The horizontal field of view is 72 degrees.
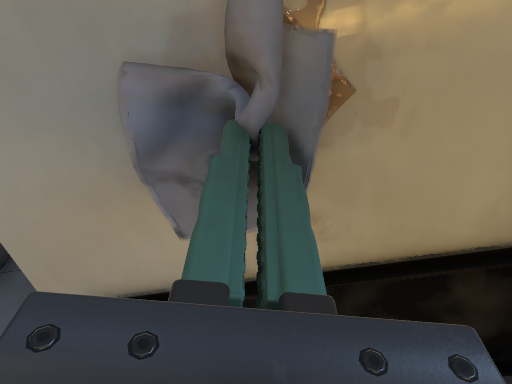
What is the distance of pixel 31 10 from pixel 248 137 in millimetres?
101

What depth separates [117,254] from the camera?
0.22 meters

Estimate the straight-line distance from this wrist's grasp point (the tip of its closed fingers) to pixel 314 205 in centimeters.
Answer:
5.5

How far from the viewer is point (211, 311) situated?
0.204 feet

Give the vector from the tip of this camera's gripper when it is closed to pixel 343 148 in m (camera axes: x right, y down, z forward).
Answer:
(0.044, 0.004, 0.011)

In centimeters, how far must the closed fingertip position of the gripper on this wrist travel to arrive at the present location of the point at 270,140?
2.2

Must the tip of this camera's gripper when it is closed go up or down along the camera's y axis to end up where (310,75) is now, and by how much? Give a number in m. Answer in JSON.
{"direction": "up", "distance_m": 0.022}

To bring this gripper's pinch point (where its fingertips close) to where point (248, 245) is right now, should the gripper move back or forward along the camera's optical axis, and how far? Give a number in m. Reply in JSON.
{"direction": "forward", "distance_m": 0.046}

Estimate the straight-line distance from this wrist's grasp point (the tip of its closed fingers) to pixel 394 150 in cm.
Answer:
7.1

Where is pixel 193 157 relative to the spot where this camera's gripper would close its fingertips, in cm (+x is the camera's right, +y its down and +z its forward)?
(-3.0, 0.9, 0.7)

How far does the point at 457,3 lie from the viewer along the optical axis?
14.2cm

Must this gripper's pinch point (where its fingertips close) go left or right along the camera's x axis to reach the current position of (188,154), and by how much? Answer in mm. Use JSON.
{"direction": "left", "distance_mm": 32}

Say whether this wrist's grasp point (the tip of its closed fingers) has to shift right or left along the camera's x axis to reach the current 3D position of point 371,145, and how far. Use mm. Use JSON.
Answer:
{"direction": "right", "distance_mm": 58}

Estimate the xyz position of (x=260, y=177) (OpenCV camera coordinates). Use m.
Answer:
(0.002, -0.005, 0.128)

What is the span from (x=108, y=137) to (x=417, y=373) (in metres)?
0.16

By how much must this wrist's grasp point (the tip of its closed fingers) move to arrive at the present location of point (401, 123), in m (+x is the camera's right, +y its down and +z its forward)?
(0.070, -0.007, 0.003)

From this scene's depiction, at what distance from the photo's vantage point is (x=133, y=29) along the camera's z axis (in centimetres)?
14.7

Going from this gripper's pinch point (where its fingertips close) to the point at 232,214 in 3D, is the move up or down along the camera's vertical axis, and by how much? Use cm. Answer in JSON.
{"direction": "down", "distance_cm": 3.2}

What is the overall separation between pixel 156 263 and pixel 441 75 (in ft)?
0.60

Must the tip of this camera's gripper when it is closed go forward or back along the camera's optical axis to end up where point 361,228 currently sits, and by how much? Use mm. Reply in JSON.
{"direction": "forward", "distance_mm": 38}
